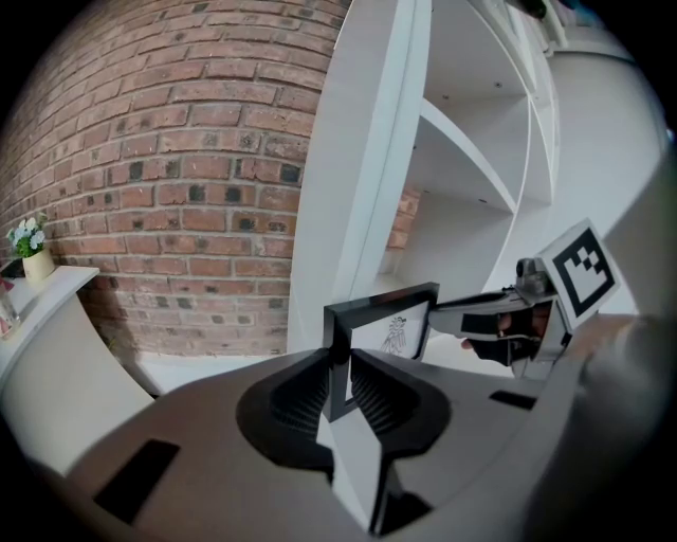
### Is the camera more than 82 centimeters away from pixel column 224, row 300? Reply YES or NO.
NO

